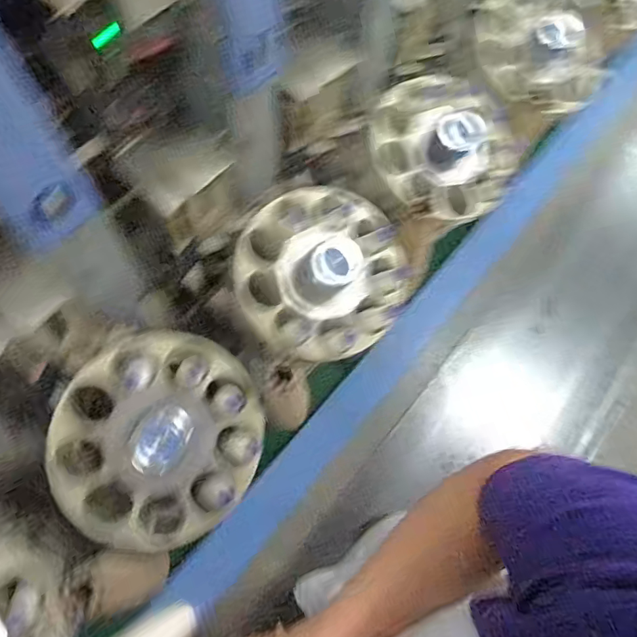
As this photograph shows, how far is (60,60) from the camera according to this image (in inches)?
23.36

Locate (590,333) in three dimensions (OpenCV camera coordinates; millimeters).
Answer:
(924, 52, 1641)

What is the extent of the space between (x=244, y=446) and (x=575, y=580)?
437 millimetres

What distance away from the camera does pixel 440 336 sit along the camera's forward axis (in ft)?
4.96

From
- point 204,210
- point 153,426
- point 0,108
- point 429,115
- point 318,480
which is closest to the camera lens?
point 0,108

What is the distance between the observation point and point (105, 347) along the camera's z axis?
84.2 centimetres

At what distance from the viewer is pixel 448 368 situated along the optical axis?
154.3 centimetres

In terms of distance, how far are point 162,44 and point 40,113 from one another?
0.21 meters

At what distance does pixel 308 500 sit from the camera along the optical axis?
1.37 metres

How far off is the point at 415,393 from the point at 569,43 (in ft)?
3.23

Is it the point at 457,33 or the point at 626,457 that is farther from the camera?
the point at 626,457

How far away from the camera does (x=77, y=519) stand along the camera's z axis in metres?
0.57

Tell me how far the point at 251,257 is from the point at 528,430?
1308 mm

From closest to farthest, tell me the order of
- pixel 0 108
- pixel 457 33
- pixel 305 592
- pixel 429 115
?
1. pixel 0 108
2. pixel 305 592
3. pixel 429 115
4. pixel 457 33

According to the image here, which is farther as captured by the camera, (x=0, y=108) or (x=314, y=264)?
(x=314, y=264)

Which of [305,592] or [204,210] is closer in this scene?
[305,592]

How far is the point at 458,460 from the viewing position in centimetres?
156.4

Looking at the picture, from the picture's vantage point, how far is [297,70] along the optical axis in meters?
0.80

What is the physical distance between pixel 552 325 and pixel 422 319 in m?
0.49

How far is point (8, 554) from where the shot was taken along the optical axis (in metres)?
0.56

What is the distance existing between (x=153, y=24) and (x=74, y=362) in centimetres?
53.0

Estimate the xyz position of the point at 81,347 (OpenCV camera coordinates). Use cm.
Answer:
(-39.6, 4.8, 80.8)

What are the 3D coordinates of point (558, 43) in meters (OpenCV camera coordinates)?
(0.438, -0.501, 0.882)
